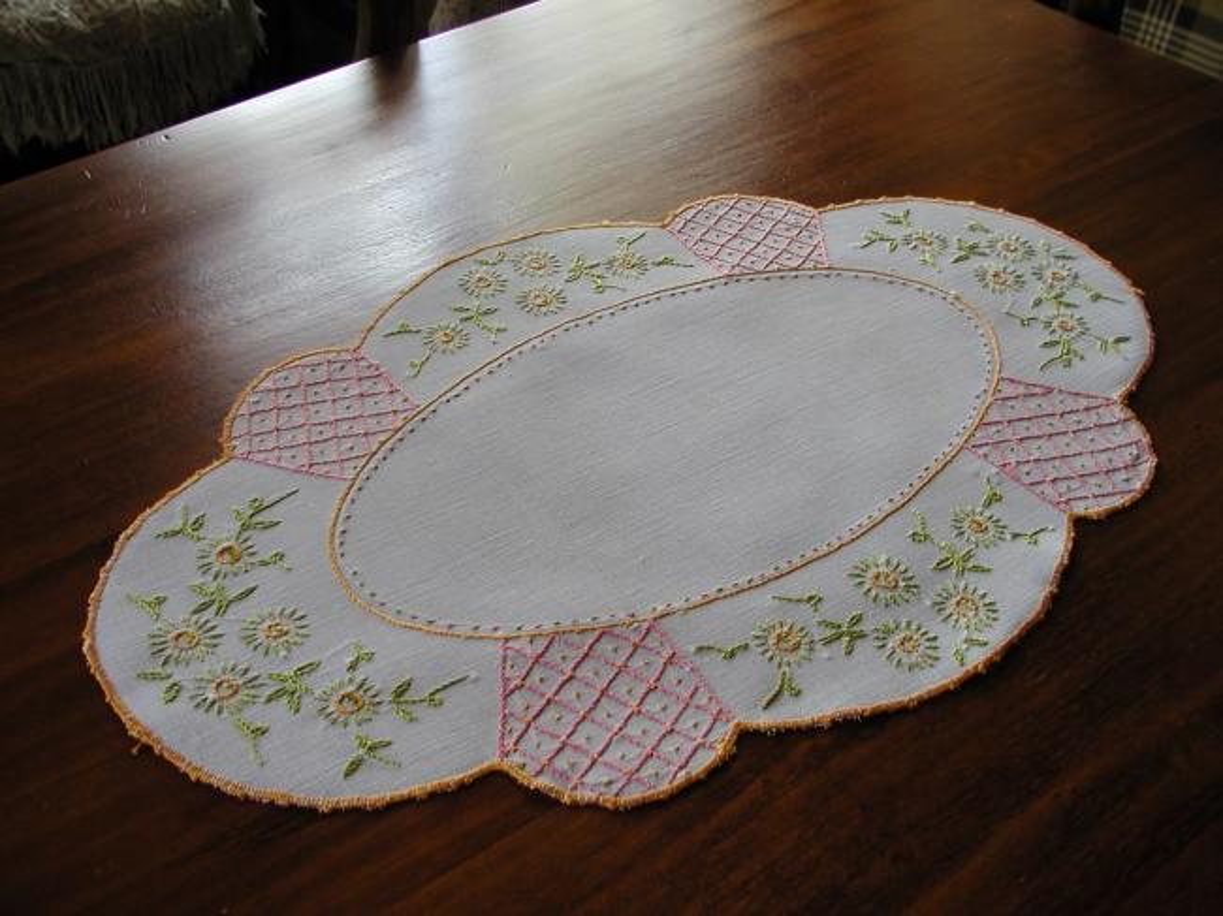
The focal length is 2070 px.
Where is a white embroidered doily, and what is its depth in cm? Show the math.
Pixel: (635, 505)
Opposite edges: (93, 663), (1146, 347)
Span in pixels = sqrt((1146 - 93)**2 + (663 - 347)**2) = 1099 px
Actual span ~ 41.0 cm
Distance from the camera = focal length * actual span / span in pixels = 2070 * 41.0 / 1099 = 77.2 cm
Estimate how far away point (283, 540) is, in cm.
76.0
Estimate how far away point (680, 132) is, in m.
0.96
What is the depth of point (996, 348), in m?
0.84
